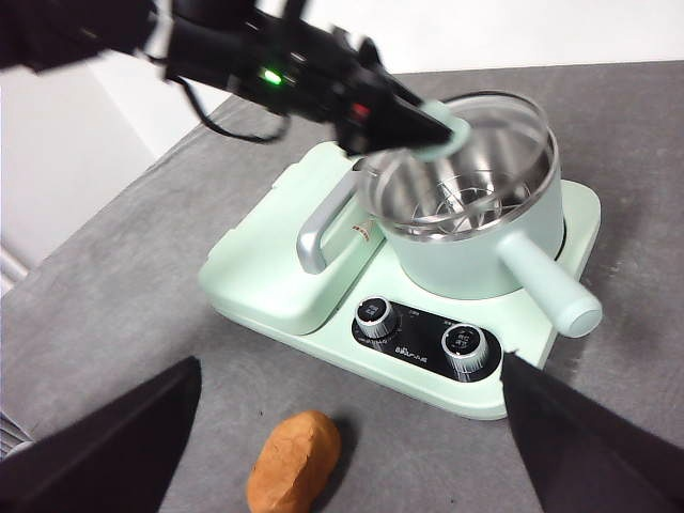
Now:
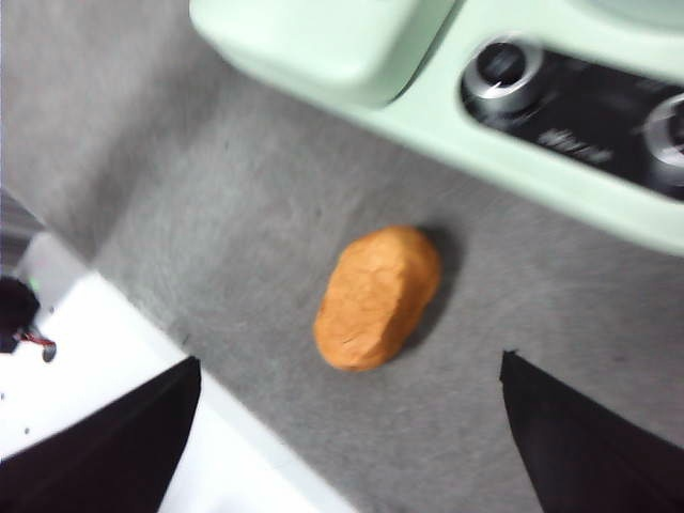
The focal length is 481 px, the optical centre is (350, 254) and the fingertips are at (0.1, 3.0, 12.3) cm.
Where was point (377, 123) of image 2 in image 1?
[306, 345]
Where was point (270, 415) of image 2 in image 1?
out of view
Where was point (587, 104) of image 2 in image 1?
[417, 331]
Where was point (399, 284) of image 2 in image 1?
[310, 445]
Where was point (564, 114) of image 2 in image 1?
[406, 337]
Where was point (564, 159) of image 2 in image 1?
[407, 362]
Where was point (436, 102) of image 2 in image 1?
[340, 332]
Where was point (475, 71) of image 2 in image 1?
[359, 313]
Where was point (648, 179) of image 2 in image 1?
[448, 369]
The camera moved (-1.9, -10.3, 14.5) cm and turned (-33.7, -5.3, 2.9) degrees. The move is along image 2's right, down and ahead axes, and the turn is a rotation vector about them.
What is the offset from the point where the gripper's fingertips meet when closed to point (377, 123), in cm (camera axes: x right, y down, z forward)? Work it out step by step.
Same point in image 1: (306, 345)
Lens distortion: small
With the camera's turn undone = (306, 345) rotated by (33.7, 5.3, -2.9) degrees = (348, 51)
Disparity in y = 51 - 123 = -72 px
Pixels from centre = 51 - 254 = -203 px
Depth = (focal length * move down - pixels from centre * move ahead) / disparity = (481 * (-10.3) - (-203) * 14.5) / (-72) = (-4954.3 - (-2943.5)) / (-72) = -2010.8 / (-72) = 27.9 cm
Right of the camera = (x - centre x) * depth / focal length = (377 - 350) * 27.9 / 481 = 1.6 cm
Down from the camera = (y - centre y) * depth / focal length = (123 - 254) * 27.9 / 481 = -7.6 cm
Offset = (right, down, depth) - fingertips = (1.6, -7.6, 27.9) - (0.1, 3.0, 12.3) = (1.5, -10.6, 15.6) cm
Is that point where the fingertips would close? no
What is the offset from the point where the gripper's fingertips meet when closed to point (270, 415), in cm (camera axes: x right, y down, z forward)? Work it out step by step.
Same point in image 1: out of view, so can't triangulate
Depth by eye: about 32.5 cm
Right of the camera = (x - centre x) * depth / focal length = (270 - 350) * 32.5 / 481 = -5.4 cm
Down from the camera = (y - centre y) * depth / focal length = (415 - 254) * 32.5 / 481 = 10.9 cm
Offset = (right, down, depth) - fingertips = (-5.4, 10.9, 32.5) - (0.1, 3.0, 12.3) = (-5.5, 7.9, 20.2) cm
Is that point where the fingertips would close? no
